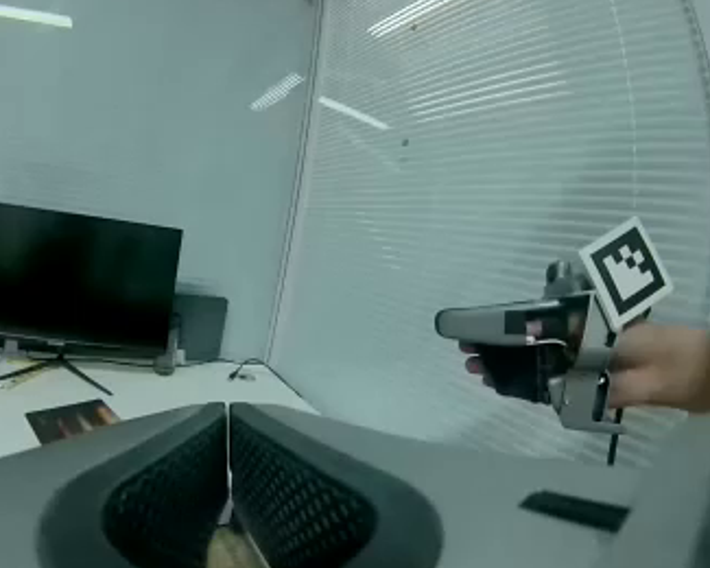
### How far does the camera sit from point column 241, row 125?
102.9 cm

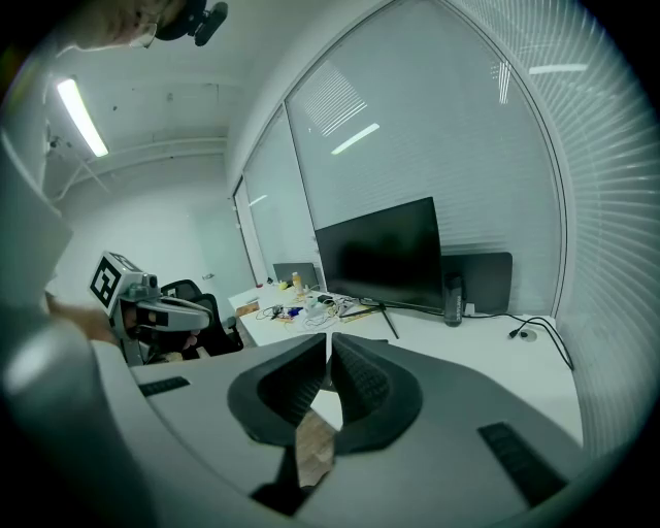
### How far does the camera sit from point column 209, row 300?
93.4 cm

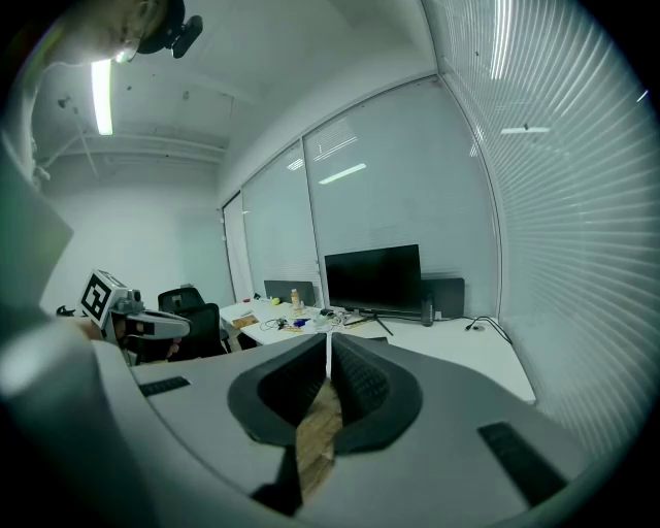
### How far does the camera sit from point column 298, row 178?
134.7 cm

